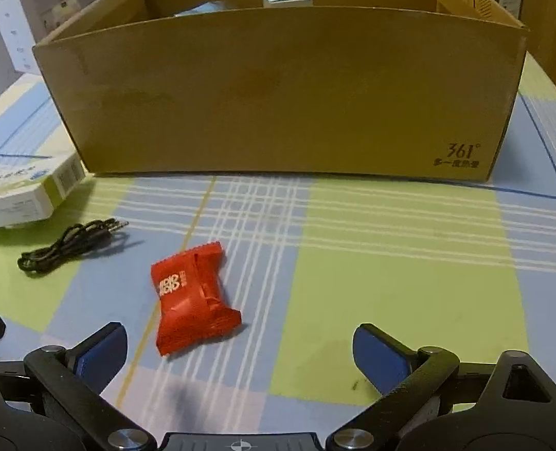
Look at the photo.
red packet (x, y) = (x=193, y=297)
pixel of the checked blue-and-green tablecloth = (x=422, y=281)
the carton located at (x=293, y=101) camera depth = 0.237 metres.
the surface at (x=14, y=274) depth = 0.236 metres.
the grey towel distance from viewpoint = No grey towel visible.
